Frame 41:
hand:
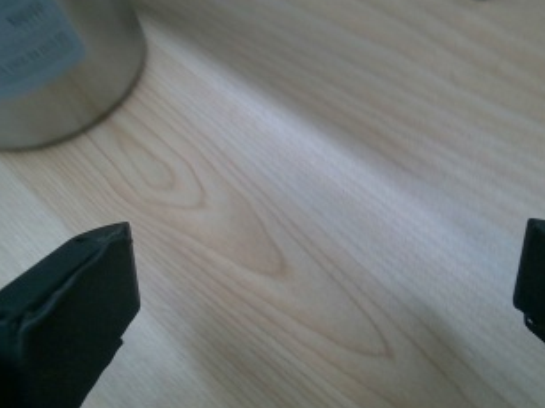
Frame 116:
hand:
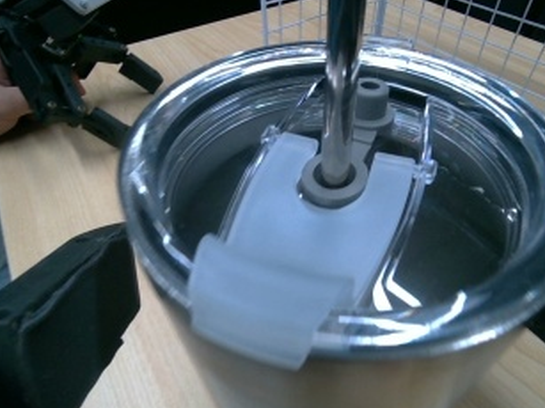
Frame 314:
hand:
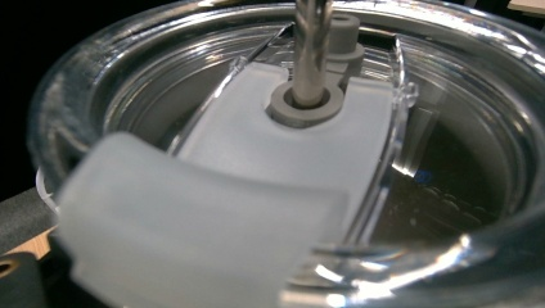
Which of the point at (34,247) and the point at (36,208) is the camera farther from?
the point at (36,208)
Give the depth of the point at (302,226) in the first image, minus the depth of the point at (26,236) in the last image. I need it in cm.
-110.0 cm
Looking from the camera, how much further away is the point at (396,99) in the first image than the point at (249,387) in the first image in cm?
3.6 cm
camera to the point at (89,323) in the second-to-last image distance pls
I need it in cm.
7.0 cm
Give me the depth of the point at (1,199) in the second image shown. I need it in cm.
30.7 cm
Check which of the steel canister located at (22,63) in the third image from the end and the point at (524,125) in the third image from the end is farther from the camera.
the point at (524,125) in the third image from the end
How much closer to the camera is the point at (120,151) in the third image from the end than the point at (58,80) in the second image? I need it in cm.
16.7 cm
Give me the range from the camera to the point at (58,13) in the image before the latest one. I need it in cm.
29.7 cm
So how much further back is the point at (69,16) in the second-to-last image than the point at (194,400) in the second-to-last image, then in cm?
10.5 cm
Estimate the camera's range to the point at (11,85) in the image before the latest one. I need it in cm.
33.8 cm
